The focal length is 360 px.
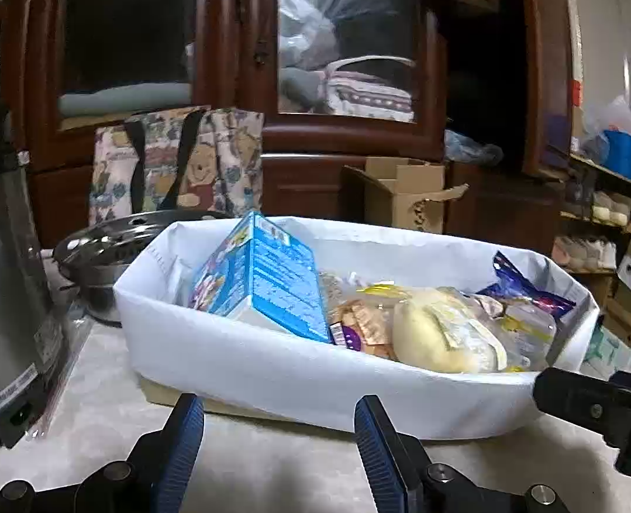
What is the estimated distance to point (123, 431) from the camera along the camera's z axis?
195 millimetres

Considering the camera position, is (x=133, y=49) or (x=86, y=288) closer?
(x=86, y=288)

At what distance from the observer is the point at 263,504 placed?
15.9 centimetres

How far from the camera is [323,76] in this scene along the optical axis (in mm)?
615

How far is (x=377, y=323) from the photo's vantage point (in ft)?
0.723

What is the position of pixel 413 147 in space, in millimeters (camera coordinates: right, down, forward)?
(186, -210, 648)

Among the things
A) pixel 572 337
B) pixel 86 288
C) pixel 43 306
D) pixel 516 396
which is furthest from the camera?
pixel 86 288

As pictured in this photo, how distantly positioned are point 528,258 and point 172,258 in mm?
314

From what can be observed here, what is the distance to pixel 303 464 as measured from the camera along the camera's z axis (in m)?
0.189

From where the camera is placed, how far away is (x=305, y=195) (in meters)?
0.637

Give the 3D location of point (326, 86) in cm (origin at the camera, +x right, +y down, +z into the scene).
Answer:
(2.6, -31.6, 61.5)

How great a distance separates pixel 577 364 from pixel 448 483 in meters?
0.189

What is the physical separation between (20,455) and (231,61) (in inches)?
23.52

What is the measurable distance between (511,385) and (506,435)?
0.324ft

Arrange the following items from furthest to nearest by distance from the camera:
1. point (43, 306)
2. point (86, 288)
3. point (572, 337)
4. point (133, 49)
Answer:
point (133, 49)
point (86, 288)
point (43, 306)
point (572, 337)

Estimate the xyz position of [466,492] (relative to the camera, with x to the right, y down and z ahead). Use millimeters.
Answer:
(36, 51, 63)

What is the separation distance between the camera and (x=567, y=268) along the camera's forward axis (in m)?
0.976

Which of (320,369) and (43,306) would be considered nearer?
(320,369)

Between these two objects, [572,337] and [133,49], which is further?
[133,49]

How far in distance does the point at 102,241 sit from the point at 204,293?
9.85 inches

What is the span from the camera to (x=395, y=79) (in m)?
0.622

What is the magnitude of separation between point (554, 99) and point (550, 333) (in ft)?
1.894

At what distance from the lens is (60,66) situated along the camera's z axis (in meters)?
0.472
